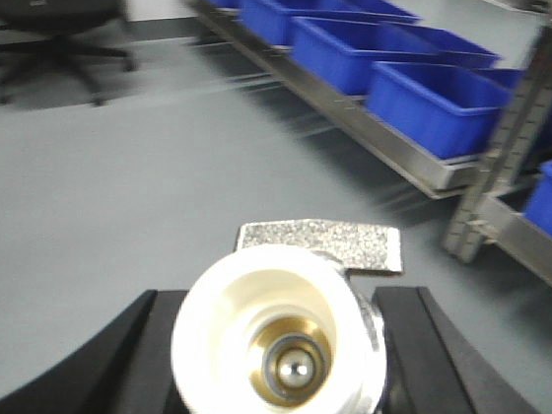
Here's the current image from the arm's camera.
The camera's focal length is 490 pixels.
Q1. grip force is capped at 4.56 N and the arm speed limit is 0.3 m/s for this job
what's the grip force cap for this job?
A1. the grip force is capped at 4.56 N.

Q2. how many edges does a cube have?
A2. 12 edges

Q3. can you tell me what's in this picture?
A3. a round white part with a brass-coloured ring and a shiny metal centre is up close between dark gripper parts, with blue bins on a metal rack and the base of an office chair blurred behind.

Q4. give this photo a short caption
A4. wrist camera view in a storage area

Q5. How distant is the point @ (278, 346) from the point @ (318, 244)? Answer in a sentence.
A5. The segment joining the point @ (318, 244) and the point @ (278, 346) has a length of 0.03 m.

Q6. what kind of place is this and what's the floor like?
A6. it looks like an indoor work or storage area with a smooth grey floor.

